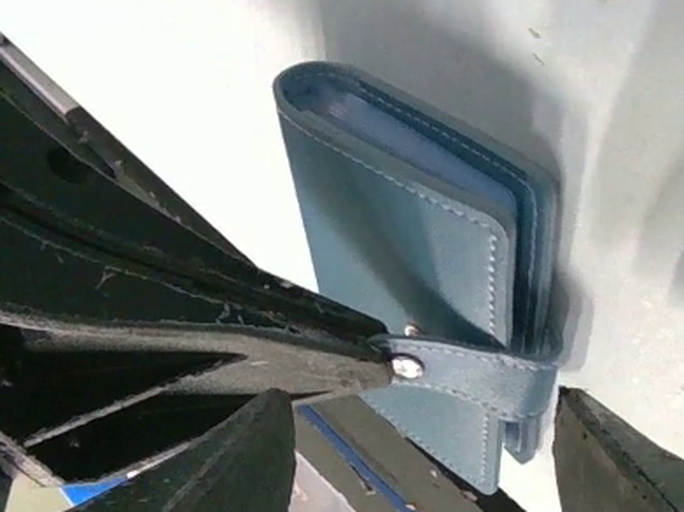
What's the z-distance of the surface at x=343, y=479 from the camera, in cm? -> approx. 36.7 cm
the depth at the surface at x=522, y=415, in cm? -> approx. 17.4 cm
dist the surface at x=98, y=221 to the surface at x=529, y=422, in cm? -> approx. 11.0 cm
